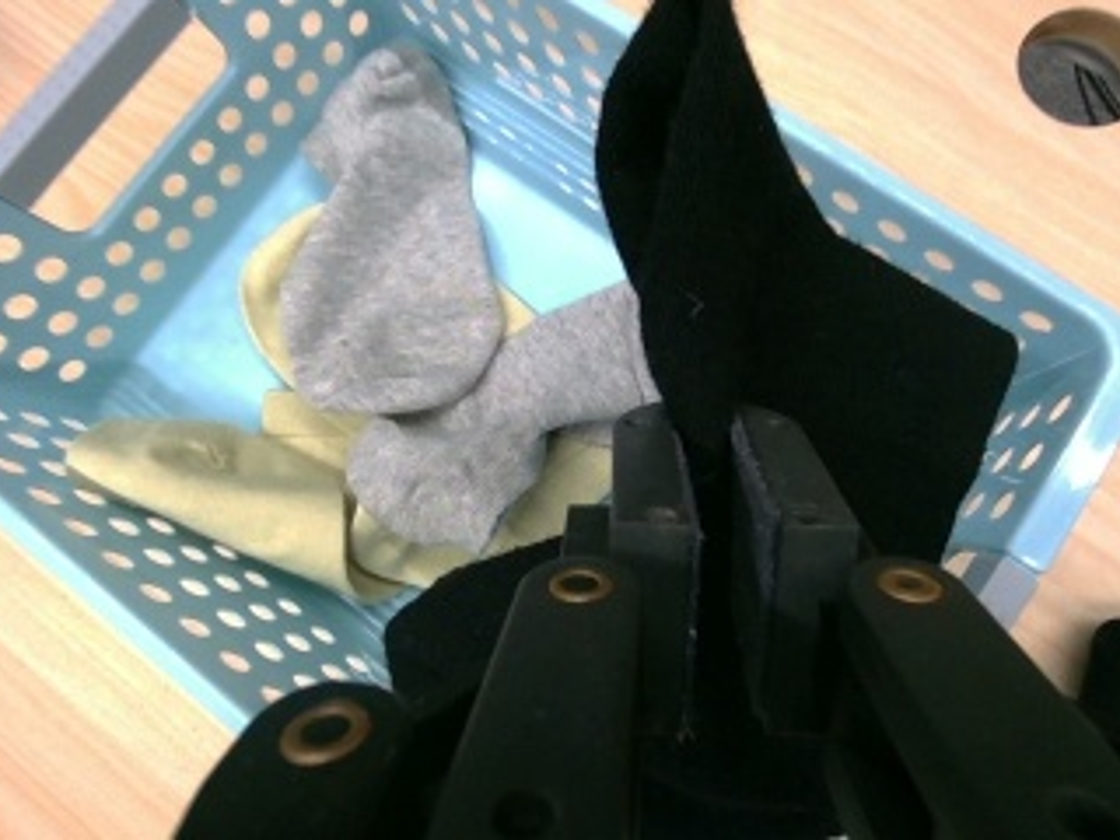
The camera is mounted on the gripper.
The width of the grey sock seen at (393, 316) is 62 mm.
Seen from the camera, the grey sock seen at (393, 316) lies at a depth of 260 mm.
